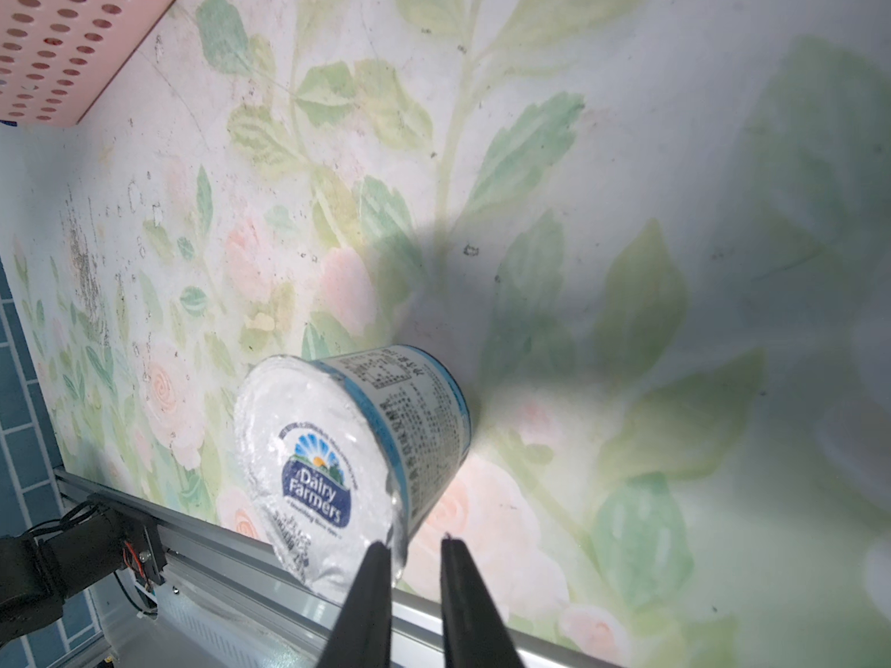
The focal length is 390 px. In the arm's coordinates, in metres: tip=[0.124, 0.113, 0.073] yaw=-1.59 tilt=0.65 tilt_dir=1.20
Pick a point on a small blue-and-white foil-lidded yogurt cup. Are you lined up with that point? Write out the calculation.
Small blue-and-white foil-lidded yogurt cup: at (345, 456)
Where the gripper would land, going straight down: (511, 441)
Offset right in the image ≈ -0.023 m
Offset up in the image ≈ 0.016 m (as if seen from straight overhead; perspective puts the point's pixel below the landing spot)
Image right, in the arm's axes = (cos(yaw), sin(yaw)) = (cos(-1.59), sin(-1.59)) = (-0.019, -1.000)
Image up, in the arm's axes = (-sin(yaw), cos(yaw)) = (1.000, -0.019)
Move = offset right × image right + offset up × image up = -0.023 × (-0.019, -1.000) + 0.016 × (1.000, -0.019) = (0.016, 0.023) m
New position = tip + move = (0.124, 0.113) + (0.016, 0.023) = (0.140, 0.136) m
Length of the move = √(0.016² + 0.023²) = 0.028 m
Lined up (within 0.02 m)? 0.028 ≥ 0.02, so no
